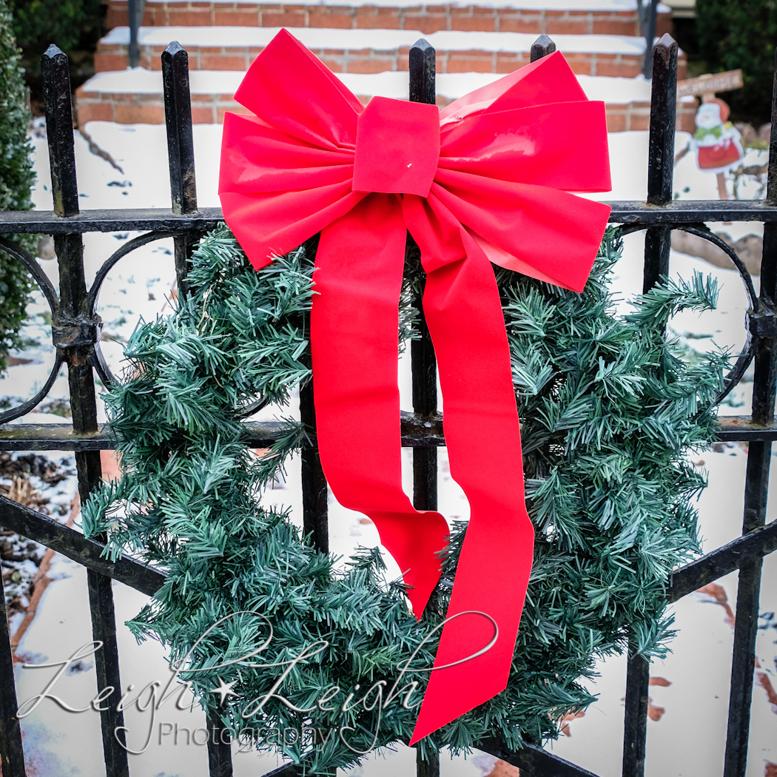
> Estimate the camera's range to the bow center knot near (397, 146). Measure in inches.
35 in
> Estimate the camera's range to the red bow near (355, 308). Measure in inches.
36 in
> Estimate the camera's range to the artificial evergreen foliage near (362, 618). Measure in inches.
36 in
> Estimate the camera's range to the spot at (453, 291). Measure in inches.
36 in
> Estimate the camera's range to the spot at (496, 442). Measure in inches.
36 in
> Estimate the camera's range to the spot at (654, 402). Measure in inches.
37 in
